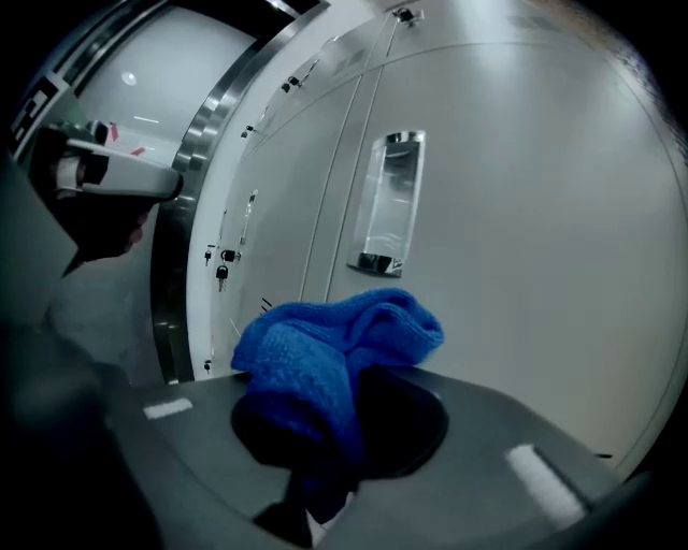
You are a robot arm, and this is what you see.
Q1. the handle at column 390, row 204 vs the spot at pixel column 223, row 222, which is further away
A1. The spot at pixel column 223, row 222

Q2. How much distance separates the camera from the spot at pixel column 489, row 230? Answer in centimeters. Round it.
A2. 6 cm

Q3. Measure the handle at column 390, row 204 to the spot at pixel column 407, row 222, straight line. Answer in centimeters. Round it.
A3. 2 cm

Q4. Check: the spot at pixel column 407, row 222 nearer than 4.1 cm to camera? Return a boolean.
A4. False

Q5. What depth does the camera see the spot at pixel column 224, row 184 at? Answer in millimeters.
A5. 476 mm

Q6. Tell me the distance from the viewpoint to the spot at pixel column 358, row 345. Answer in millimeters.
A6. 90 mm

